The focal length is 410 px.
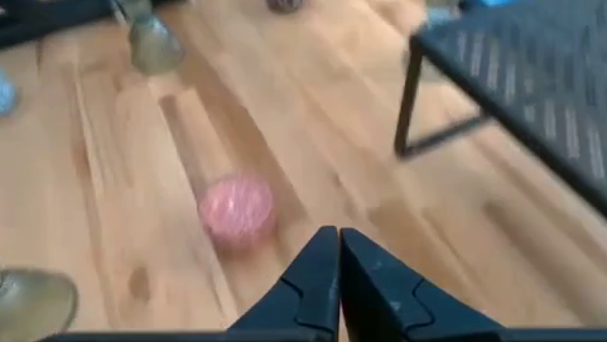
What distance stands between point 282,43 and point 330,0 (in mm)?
118

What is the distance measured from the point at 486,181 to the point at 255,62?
30.3 centimetres

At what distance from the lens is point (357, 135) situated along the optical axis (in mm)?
425

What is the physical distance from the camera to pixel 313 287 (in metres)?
0.071

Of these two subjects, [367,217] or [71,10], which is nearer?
[367,217]

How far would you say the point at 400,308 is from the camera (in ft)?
0.209

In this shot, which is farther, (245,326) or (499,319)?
(499,319)

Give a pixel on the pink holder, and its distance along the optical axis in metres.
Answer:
(235, 208), 0.331 metres

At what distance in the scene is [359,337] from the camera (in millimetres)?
84

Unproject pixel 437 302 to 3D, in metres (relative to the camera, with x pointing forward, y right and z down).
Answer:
(0.066, 0.022, 0.021)

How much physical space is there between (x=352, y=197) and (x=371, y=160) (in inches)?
1.87

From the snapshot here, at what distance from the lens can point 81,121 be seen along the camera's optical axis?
47.2 cm

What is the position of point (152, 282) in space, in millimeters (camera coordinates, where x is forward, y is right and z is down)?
(340, -126, 93)

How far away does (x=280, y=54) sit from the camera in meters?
0.521

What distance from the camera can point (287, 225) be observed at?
0.364 m

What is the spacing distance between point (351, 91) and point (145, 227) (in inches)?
10.29

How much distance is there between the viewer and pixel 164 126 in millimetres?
455

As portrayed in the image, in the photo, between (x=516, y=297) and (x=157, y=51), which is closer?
(x=516, y=297)
